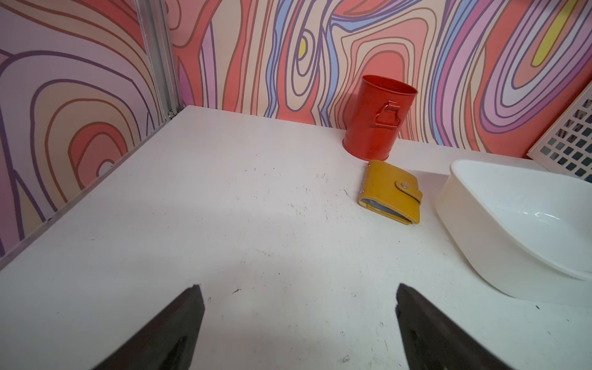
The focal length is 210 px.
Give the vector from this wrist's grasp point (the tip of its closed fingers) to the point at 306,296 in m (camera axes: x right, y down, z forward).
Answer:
(0.009, 0.045, 0.088)

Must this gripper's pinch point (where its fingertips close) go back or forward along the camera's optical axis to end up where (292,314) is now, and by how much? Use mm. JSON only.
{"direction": "forward", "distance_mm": 76}

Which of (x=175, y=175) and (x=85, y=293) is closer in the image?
(x=85, y=293)

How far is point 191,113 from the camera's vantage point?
0.413m

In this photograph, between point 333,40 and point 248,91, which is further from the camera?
point 248,91

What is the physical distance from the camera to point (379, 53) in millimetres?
417

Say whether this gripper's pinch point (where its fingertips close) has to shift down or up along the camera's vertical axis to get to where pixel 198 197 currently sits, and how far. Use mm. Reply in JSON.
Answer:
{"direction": "up", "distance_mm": 33}

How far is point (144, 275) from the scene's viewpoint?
17.7 cm

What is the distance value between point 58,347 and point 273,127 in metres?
0.371

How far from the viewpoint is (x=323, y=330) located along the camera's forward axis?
0.166m

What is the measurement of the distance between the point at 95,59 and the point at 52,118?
0.100 meters

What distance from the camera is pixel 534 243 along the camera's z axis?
0.277 metres

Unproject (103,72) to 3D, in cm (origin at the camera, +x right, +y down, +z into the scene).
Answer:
(-28.1, -14.8, 29.9)

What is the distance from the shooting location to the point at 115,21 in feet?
1.020

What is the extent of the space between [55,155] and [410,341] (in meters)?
0.386

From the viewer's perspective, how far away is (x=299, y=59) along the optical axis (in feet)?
1.388

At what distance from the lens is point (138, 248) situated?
0.635 feet

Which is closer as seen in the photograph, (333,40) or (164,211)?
(164,211)

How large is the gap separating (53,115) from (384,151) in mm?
464

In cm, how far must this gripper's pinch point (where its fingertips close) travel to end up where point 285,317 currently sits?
9.1

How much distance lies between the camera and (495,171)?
296 mm

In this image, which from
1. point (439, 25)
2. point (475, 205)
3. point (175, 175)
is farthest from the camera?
point (439, 25)

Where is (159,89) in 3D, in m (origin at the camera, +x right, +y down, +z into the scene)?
(-0.281, -0.176, 0.422)

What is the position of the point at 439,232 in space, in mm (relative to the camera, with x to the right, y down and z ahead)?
(184, 62, 266)

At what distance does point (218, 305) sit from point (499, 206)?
41.1cm

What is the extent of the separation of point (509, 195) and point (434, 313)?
0.363 metres

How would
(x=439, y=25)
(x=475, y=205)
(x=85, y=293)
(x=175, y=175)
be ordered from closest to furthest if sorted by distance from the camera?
(x=85, y=293), (x=475, y=205), (x=175, y=175), (x=439, y=25)
